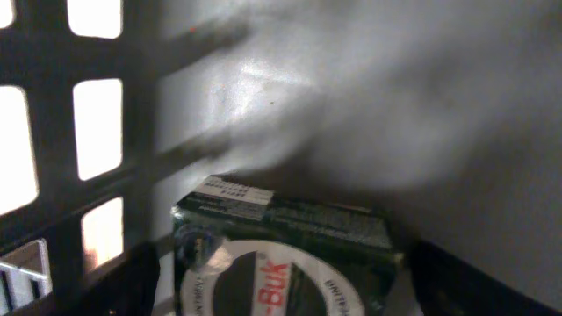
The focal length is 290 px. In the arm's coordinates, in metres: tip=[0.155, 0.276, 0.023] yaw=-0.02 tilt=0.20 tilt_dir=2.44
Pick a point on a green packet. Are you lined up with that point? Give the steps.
Green packet: pixel (279, 254)
Going straight down, the gripper lands at: (280, 259)
Error right in the image ≈ 0.003 m
Error up in the image ≈ 0.013 m
Image right, in the arm's axes = (cos(yaw), sin(yaw)) = (cos(-0.02), sin(-0.02)) = (1.000, -0.020)
Image up, in the arm's axes = (-sin(yaw), cos(yaw)) = (0.020, 1.000)
Move = error right × image right + error up × image up = 0.003 × (1.000, -0.020) + 0.013 × (0.020, 1.000) = (0.003, 0.013) m
Goal = tip + move = (0.155, 0.276) + (0.003, 0.013) = (0.158, 0.289) m
Length of the move = √(0.003² + 0.013²) = 0.013 m
Lined up (within 0.02 m)? 0.013 < 0.02, so yes
